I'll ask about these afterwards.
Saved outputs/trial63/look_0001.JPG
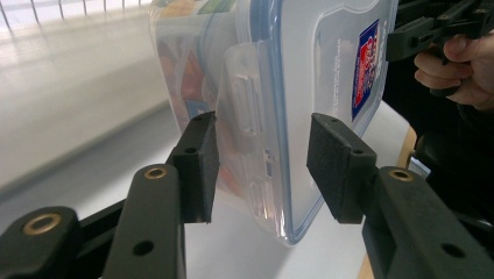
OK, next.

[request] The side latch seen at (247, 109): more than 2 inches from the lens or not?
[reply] Yes
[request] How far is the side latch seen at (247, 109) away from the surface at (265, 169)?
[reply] It comes to 1.3 inches.
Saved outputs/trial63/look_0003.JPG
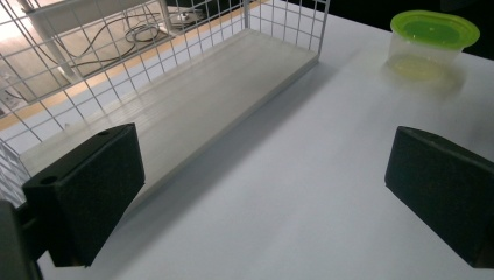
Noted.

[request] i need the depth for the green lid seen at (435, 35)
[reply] Roughly 13.7 inches.
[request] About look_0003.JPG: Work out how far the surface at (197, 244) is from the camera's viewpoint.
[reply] The surface at (197, 244) sits about 8.7 inches away.
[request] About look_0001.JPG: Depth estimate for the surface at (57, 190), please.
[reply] I'd say 7.7 inches.
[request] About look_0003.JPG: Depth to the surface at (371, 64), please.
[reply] Its depth is about 15.6 inches.
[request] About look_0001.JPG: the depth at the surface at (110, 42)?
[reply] That's 11.3 inches.
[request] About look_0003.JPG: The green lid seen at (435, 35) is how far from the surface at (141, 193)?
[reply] I'd say 16.7 inches.
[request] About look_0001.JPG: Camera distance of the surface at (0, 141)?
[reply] 7.4 inches.
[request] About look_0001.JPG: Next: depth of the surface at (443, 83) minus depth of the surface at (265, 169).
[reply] I'd say 5.0 inches.
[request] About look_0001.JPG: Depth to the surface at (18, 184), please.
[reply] The surface at (18, 184) sits about 7.1 inches away.
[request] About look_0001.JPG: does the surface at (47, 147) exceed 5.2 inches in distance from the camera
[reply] Yes
